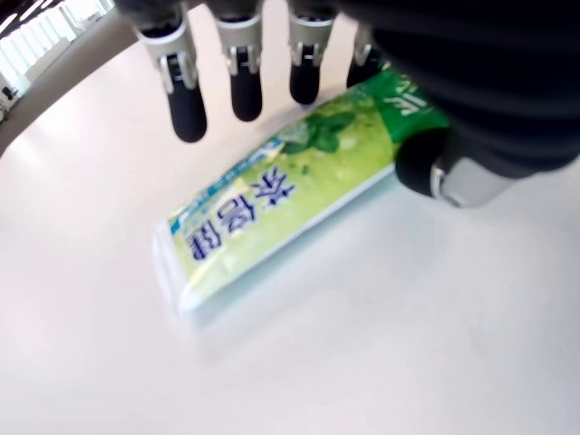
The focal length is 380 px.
depth from camera for the spot at <305, 207>
No need to be exact. -> 12cm
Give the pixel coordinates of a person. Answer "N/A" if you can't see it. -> N/A
How far would I have to move to get from the spot at <346, 166> to the spot at <275, 234> in a straight line? No need to be exact. -> 3cm
Does this frame include the toothpaste? (yes/no) -> yes
